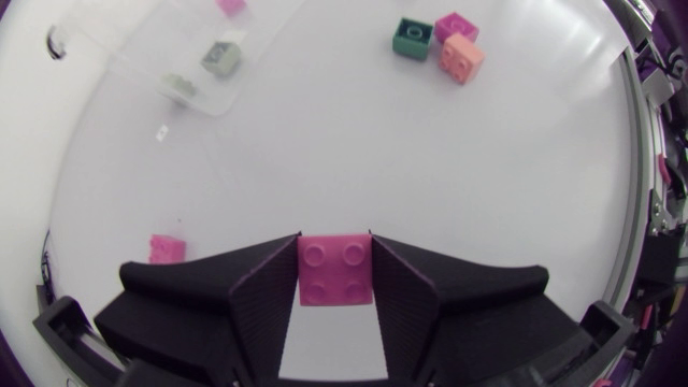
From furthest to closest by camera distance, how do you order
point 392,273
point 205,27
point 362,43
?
point 205,27 → point 362,43 → point 392,273

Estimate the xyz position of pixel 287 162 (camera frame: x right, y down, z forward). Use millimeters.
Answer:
(-36, -10, 187)

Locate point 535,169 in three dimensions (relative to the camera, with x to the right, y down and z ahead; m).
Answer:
(0.165, -0.005, 0.149)

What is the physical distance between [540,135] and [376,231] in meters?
0.167

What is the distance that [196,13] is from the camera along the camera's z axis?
28.3cm

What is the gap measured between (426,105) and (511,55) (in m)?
0.125

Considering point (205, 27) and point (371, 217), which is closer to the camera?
point (371, 217)

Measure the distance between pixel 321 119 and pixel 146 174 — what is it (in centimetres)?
20.8

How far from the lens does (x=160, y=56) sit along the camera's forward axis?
0.894 ft

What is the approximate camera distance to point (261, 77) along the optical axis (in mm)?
214

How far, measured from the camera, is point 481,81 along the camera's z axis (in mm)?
175

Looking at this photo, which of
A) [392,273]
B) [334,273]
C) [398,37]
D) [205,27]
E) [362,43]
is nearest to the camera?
[392,273]

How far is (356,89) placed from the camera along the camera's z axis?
19.2 cm

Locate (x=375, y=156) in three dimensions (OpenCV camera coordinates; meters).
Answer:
(0.030, -0.014, 0.176)

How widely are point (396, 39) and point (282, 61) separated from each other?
0.359 ft

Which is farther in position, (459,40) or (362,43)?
(362,43)

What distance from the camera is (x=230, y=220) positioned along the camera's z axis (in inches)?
7.22

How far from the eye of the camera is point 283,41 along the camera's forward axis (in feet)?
0.732

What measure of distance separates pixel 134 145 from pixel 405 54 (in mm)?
327

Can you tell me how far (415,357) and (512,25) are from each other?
31.9 cm

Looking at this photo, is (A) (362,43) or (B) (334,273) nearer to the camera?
(B) (334,273)

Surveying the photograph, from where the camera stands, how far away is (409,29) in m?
0.176

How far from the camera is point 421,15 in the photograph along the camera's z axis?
0.668 feet
